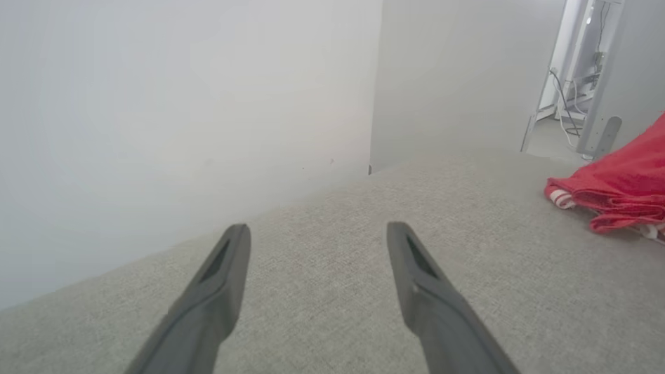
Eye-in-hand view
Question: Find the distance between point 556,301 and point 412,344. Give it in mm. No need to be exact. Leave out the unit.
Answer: 104

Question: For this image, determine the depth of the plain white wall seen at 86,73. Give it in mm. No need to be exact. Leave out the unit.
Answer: 336

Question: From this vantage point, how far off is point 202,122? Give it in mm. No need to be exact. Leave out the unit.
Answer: 437

